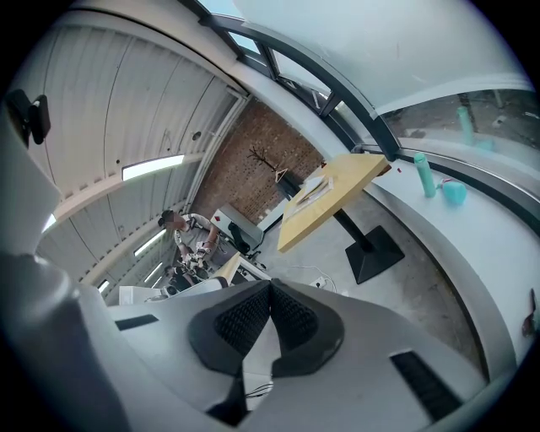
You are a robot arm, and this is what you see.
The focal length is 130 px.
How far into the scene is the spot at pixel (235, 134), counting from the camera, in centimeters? 277.9 cm
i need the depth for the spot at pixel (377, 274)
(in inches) 28.0 in
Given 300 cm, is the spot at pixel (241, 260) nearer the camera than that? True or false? true
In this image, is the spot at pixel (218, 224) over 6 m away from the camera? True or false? false
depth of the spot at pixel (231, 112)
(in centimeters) 215.5 cm
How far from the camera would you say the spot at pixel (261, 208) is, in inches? 145.0 in
